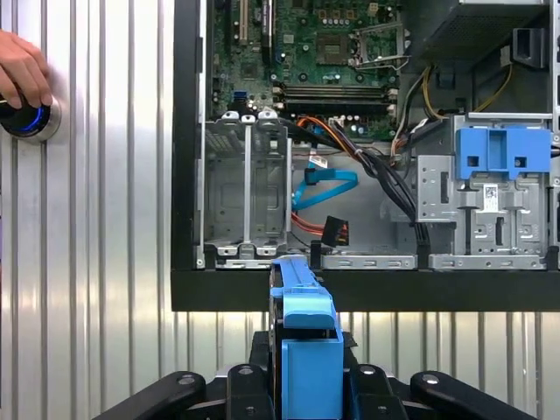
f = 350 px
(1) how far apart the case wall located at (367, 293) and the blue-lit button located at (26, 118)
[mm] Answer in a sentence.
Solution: A string stretched from the case wall located at (367, 293) to the blue-lit button located at (26, 118) would measure 461 mm.
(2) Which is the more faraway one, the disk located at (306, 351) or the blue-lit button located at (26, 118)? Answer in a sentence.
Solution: Of the two, the disk located at (306, 351) and the blue-lit button located at (26, 118), the farther is the blue-lit button.
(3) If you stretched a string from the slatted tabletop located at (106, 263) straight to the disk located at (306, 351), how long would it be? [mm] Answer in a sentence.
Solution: Between the slatted tabletop located at (106, 263) and the disk located at (306, 351), the distance is 431 mm.
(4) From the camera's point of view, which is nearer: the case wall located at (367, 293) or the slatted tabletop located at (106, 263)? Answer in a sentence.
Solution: Of the two, the case wall located at (367, 293) and the slatted tabletop located at (106, 263), the one nearest the camera is the case wall.
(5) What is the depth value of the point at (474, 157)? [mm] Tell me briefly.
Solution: The point at (474, 157) sits 305 mm from the camera.
